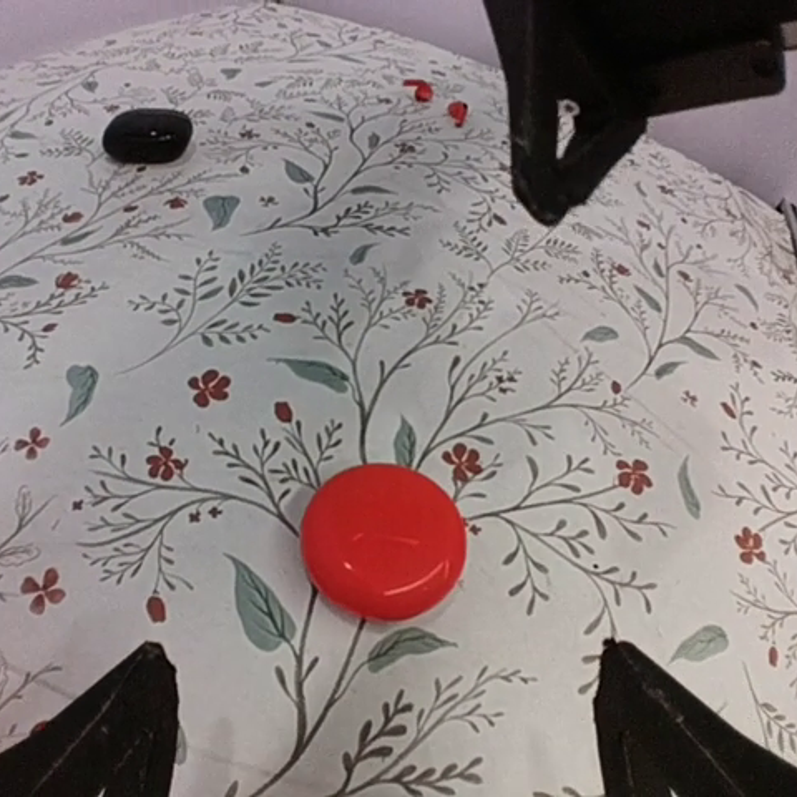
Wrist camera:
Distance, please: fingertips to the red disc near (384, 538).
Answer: 60 millimeters
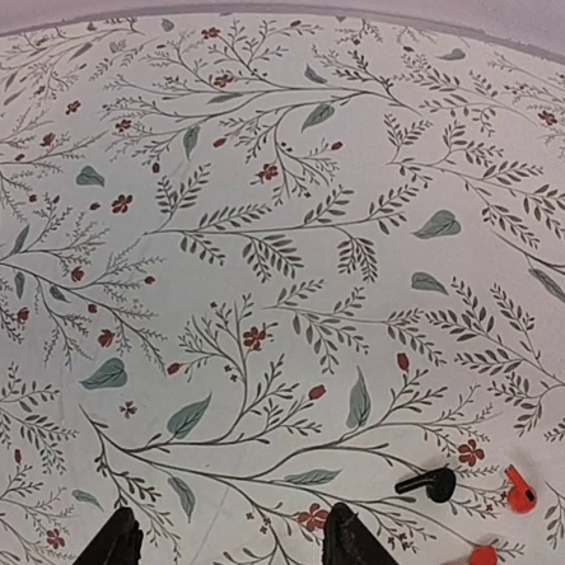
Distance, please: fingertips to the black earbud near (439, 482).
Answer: 149 millimeters
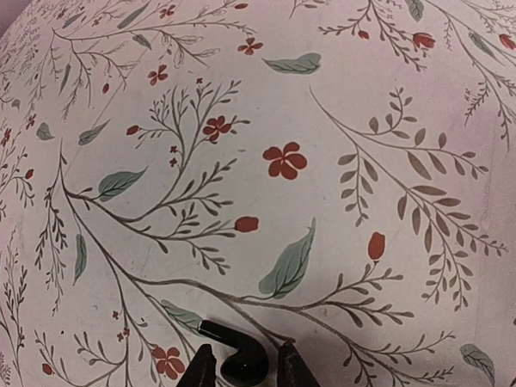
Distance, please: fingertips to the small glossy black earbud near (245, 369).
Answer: 8 millimeters
